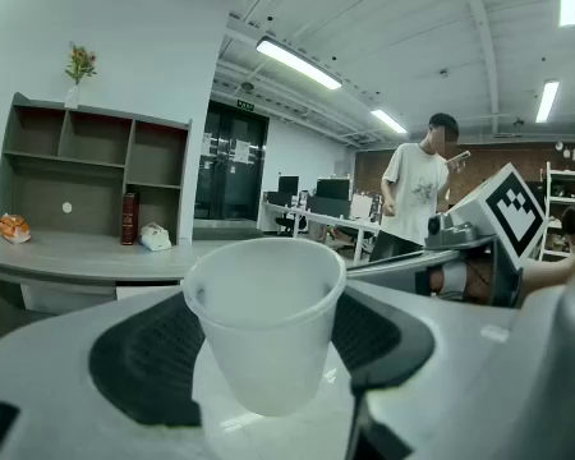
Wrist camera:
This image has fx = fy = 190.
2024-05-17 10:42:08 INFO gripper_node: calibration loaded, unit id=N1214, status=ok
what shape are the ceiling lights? long, narrow rectangles
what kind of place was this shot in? It looks like an indoor office or lab with desks, monitors and shelving.
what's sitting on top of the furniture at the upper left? It's a vase of flowers.
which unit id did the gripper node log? N1214
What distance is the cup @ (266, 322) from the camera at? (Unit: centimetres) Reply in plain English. The camera is 6 cm from the cup @ (266, 322).
